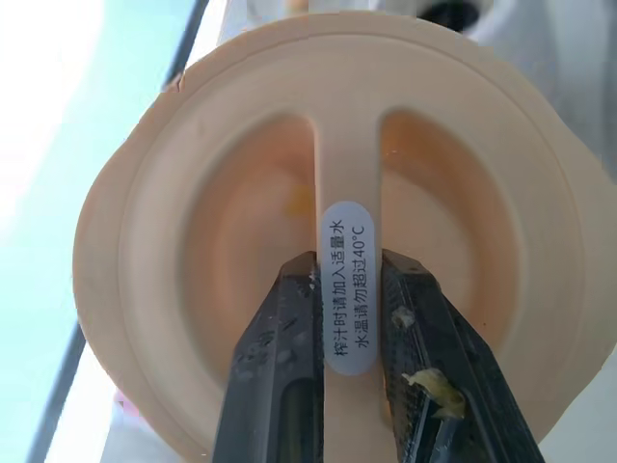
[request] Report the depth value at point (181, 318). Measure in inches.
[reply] 4.1 inches
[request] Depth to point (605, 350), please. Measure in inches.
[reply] 3.8 inches
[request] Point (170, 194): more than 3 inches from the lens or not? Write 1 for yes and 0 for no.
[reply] 1
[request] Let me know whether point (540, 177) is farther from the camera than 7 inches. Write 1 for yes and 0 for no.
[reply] 0
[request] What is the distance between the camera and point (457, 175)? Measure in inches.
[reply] 4.3 inches
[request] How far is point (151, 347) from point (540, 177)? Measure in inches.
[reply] 4.5 inches
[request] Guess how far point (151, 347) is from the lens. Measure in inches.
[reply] 4.1 inches
